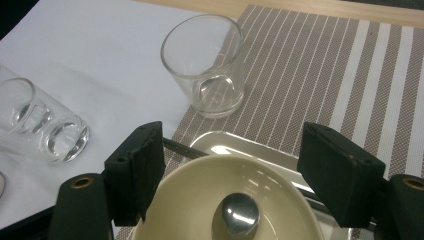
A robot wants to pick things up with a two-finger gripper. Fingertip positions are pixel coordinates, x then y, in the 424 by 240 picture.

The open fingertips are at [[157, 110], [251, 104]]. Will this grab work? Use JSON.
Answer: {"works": false, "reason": "slips"}

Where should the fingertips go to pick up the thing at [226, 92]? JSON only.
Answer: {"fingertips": [[165, 77], [250, 48]]}

